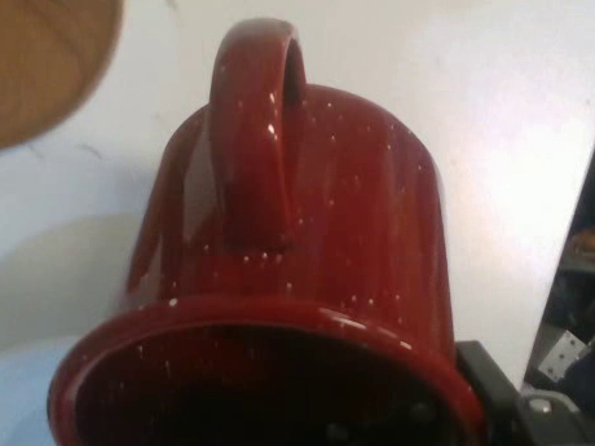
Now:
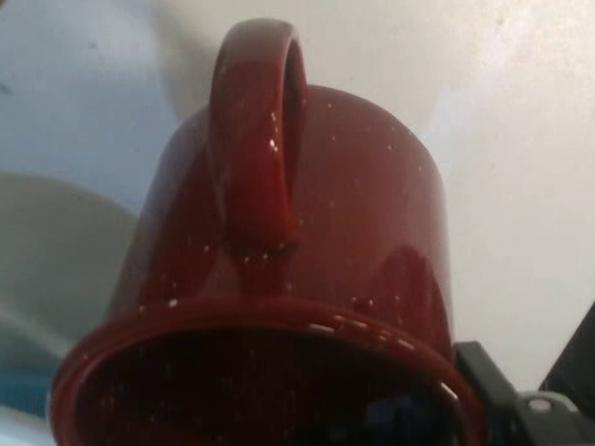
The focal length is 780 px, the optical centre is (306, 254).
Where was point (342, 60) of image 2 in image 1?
hidden
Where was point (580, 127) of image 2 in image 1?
[510, 124]
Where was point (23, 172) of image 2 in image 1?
[112, 213]
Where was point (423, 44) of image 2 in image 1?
[383, 82]
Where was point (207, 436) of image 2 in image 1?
moved
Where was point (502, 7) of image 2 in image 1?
[433, 49]
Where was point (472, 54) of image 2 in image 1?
[420, 84]
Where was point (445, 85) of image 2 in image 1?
[405, 108]
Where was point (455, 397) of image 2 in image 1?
moved
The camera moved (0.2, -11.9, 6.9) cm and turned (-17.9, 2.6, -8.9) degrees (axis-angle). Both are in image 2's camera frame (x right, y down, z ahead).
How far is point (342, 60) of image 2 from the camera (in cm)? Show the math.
Same point in image 1: hidden, so can't triangulate
Depth ≈ 27.0 cm
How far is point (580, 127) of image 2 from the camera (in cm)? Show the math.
Same point in image 1: (510, 124)
Lens distortion: small
Corrected for the turn = (510, 124) rotated by (17.9, -2.6, 8.9) degrees = (530, -110)
Parallax in y = -110 - 127 = -237 px
Pixels from centre = -110 - 254 = -364 px
Depth = (focal length · move down - pixels from centre · move ahead) / parallax = (780 · (-11.9) - (-364) · 6.9) / (-237) = (-9282 - (-2511.6)) / (-237) = -6770.4 / (-237) = 28.6 cm
